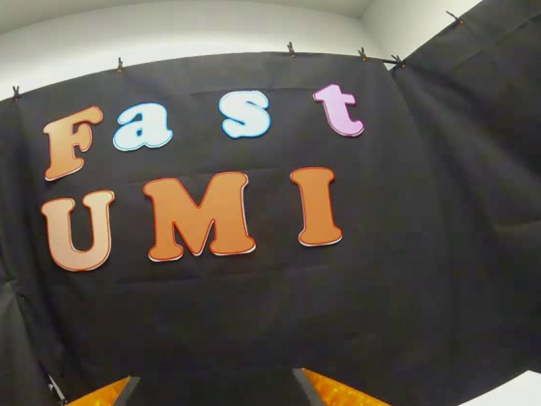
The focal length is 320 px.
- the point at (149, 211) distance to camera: 1.1 m
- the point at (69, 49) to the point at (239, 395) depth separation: 0.5 m
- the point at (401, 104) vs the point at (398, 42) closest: The point at (401, 104)
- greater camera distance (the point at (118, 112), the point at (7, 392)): The point at (118, 112)
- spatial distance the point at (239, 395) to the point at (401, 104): 1.8 m
